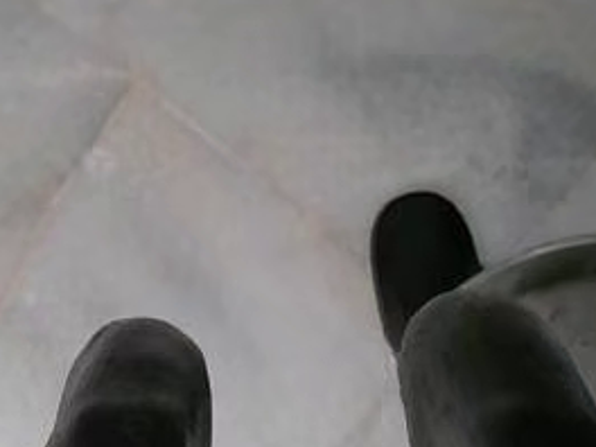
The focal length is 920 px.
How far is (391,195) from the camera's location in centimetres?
62.7

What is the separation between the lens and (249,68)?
627 millimetres

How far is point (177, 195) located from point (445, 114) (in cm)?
18.7

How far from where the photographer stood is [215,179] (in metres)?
0.63

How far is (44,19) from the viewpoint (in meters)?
0.63

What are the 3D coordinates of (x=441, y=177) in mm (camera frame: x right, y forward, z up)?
(94, 624, 30)

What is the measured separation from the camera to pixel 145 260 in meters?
0.63

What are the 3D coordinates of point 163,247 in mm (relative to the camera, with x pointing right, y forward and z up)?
(-93, 633, -17)

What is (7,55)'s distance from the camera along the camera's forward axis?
24.95 inches

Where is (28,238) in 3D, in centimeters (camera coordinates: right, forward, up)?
(-18.9, 63.7, -1.0)

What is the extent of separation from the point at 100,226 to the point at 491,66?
0.28 metres

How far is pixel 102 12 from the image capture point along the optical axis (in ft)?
2.07

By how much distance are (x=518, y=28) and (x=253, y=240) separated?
220mm

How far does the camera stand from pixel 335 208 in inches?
24.75

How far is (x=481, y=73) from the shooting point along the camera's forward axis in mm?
620

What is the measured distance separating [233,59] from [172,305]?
0.562 feet

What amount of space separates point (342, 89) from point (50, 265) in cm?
23.3

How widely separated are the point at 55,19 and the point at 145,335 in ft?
1.85
